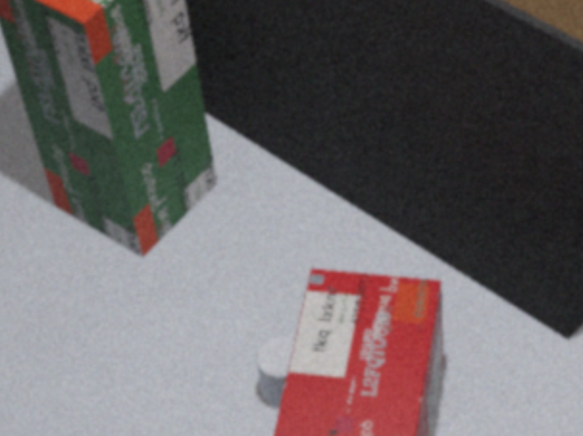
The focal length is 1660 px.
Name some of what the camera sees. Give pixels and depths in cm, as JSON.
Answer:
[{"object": "box", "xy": [106, 72], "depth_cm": 87.0}]

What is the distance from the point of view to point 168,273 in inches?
38.28

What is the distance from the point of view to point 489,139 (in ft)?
2.780

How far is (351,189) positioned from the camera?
0.982m

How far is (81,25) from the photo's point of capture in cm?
83.9

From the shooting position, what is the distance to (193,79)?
0.941 metres

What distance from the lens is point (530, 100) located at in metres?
0.802

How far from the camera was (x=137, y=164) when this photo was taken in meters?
0.932

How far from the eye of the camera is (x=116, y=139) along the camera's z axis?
0.904 m
